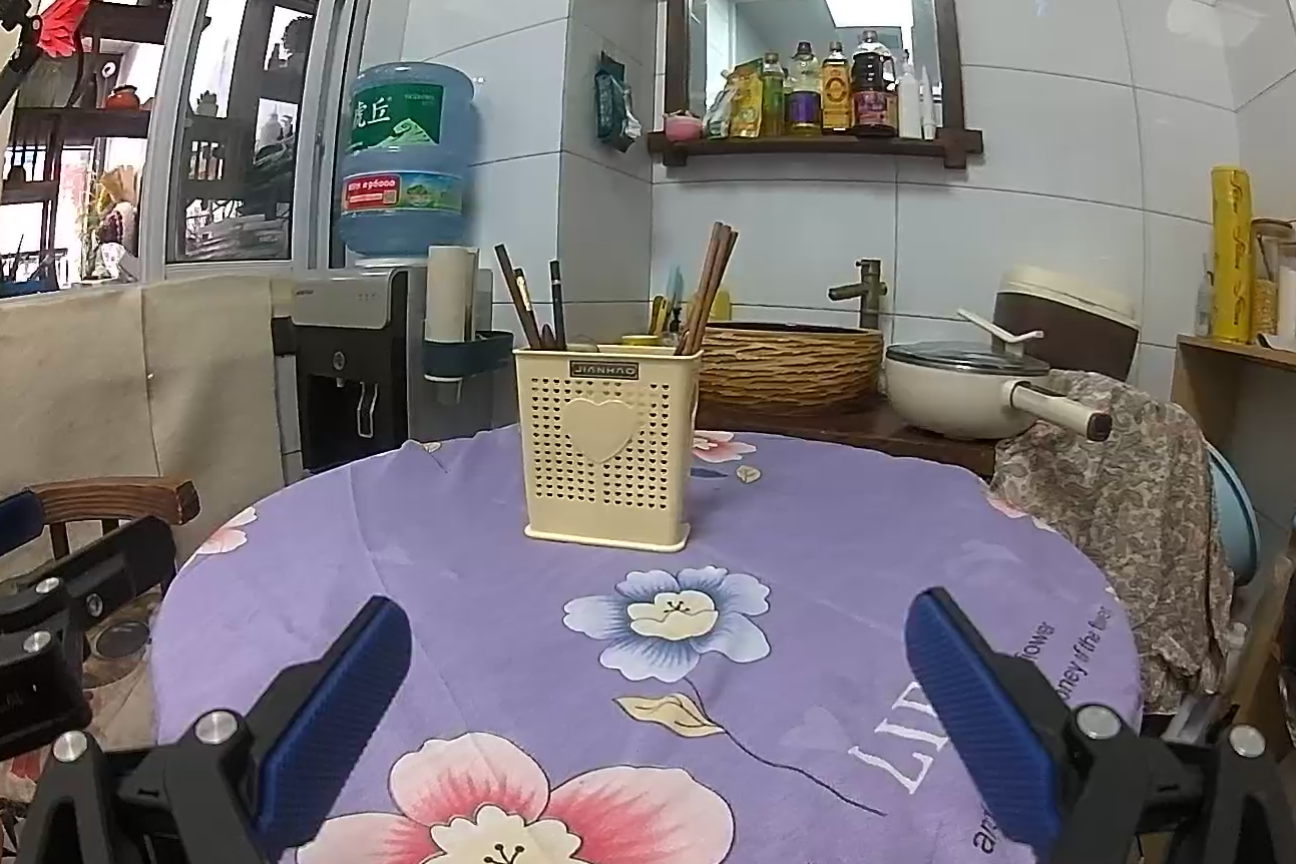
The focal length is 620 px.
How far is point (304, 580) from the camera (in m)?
0.379
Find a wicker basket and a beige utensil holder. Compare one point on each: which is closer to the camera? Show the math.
Wicker basket: at (753, 365), depth ≈ 97.6 cm
Beige utensil holder: at (608, 424), depth ≈ 46.0 cm
Comparison: 46.0 < 97.6
Closer to the camera: beige utensil holder
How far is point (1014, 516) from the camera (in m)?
0.516
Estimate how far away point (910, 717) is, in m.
0.255
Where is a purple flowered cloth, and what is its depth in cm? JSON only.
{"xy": [653, 799], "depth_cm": 21.6}
